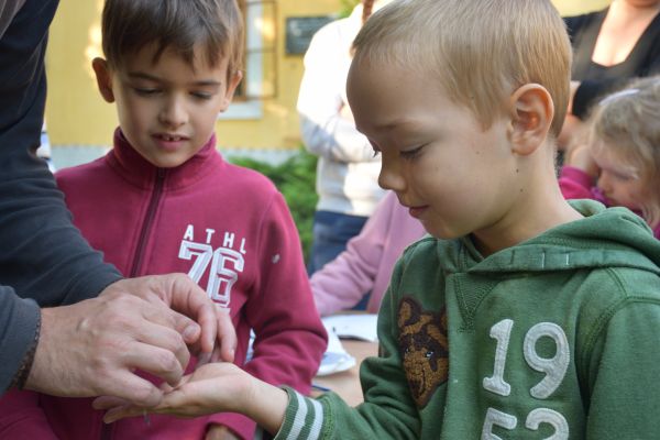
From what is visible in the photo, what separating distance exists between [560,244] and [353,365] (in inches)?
47.2

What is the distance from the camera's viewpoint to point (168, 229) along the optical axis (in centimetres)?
185

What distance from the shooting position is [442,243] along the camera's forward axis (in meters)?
1.45

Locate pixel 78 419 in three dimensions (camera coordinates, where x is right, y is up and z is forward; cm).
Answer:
(-55, -44, 174)

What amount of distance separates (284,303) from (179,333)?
18.7 inches

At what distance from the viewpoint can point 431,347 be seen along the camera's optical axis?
1.39m

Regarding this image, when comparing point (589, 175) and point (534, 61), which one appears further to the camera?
point (589, 175)

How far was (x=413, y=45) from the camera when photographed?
1268mm

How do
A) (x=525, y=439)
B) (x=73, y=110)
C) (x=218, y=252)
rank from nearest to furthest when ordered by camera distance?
(x=525, y=439), (x=218, y=252), (x=73, y=110)

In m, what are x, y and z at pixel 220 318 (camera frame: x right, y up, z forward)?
(-0.21, -0.19, 1.55)

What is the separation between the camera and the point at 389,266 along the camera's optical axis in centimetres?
307

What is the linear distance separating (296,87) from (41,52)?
7.57m

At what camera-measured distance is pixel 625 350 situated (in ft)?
3.75

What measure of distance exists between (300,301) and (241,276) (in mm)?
158

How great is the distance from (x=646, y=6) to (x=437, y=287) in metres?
2.06

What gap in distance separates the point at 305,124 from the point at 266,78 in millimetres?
5840

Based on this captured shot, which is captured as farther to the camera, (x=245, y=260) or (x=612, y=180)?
(x=612, y=180)

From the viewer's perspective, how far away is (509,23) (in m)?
1.26

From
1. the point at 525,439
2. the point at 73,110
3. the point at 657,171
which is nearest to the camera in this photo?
the point at 525,439

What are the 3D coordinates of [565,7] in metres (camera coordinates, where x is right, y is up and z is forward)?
(1.49, 1.34, 5.03)

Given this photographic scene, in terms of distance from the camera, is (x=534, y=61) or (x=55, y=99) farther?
(x=55, y=99)

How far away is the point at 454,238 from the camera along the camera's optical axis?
4.47 feet

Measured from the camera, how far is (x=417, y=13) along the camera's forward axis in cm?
130
